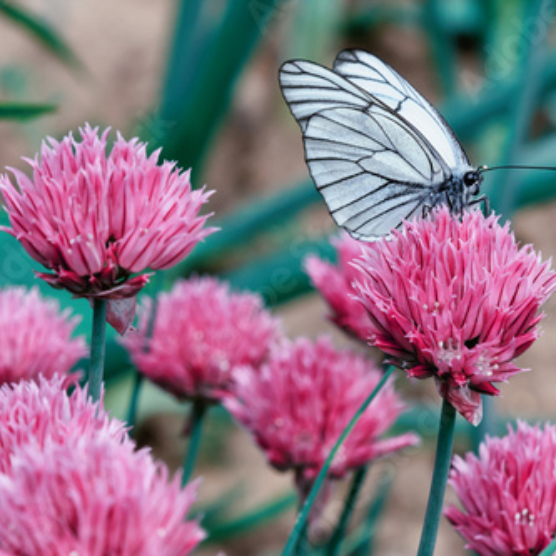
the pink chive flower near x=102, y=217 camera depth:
21 cm
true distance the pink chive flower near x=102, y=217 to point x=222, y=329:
7 cm
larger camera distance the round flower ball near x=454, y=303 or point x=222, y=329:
point x=222, y=329
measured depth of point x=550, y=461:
22 cm
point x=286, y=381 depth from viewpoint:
26 cm
